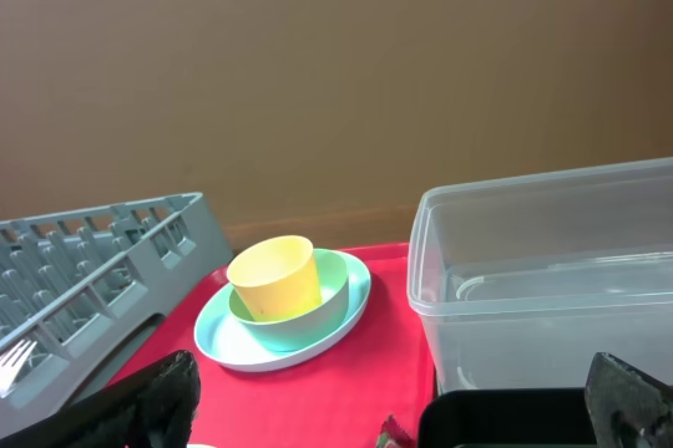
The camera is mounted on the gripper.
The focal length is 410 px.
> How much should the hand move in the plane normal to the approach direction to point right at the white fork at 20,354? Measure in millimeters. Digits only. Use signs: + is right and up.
-293, -154
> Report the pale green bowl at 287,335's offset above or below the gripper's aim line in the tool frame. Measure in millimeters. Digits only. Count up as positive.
-160
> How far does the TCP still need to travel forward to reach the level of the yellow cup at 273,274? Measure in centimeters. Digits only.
23
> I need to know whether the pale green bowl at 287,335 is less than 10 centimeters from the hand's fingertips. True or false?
False.
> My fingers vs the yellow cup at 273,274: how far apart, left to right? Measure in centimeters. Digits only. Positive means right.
-11
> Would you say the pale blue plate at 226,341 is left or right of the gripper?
left
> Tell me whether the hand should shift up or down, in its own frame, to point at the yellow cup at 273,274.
down
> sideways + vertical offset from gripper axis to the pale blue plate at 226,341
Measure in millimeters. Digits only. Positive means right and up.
-167, -203
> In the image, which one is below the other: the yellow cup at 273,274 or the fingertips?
The fingertips.
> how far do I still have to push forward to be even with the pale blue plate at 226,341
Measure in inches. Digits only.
10
